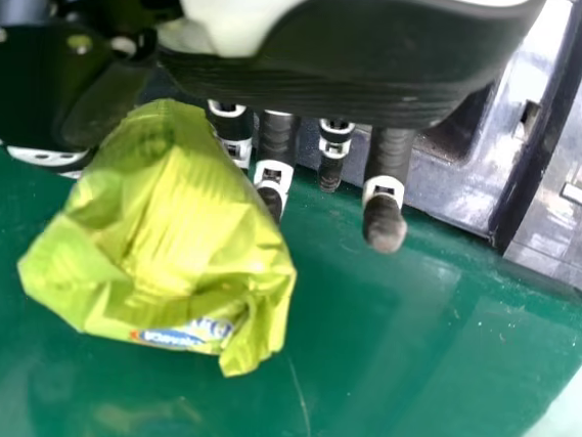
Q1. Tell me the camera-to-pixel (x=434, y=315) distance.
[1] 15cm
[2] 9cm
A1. [1]

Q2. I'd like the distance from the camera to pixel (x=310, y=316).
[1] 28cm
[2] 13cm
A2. [2]

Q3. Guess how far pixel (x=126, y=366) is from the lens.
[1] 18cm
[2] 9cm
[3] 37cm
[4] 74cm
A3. [2]

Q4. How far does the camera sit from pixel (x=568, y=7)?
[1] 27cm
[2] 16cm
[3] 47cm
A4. [2]

